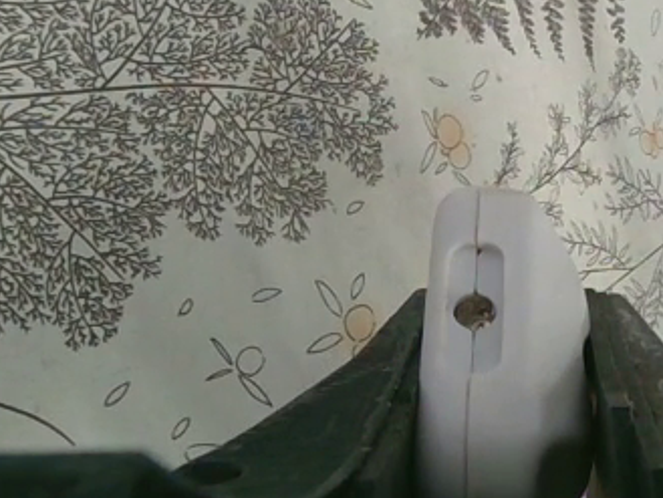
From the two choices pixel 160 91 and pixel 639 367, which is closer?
pixel 639 367

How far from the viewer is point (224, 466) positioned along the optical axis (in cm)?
8.1

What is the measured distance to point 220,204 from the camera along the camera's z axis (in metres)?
0.197

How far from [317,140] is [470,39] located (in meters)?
0.066

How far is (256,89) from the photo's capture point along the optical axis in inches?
8.04

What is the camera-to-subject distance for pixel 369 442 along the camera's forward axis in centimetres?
8.6

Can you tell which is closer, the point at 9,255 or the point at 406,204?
the point at 9,255

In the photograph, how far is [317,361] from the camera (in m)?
0.211

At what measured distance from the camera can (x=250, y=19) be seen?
20.3 cm

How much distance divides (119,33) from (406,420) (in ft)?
0.396

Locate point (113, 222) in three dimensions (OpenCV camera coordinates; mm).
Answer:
(-41, -5, 183)

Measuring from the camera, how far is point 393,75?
0.229 metres

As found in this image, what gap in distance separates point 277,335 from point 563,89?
0.437 ft

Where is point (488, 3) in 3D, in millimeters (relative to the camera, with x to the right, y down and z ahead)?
(47, -74, 255)

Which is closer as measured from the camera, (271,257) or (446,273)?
(446,273)

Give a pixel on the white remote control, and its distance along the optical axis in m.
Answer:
(496, 315), 0.103 m

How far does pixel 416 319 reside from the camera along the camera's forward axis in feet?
0.423

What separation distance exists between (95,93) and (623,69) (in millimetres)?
193
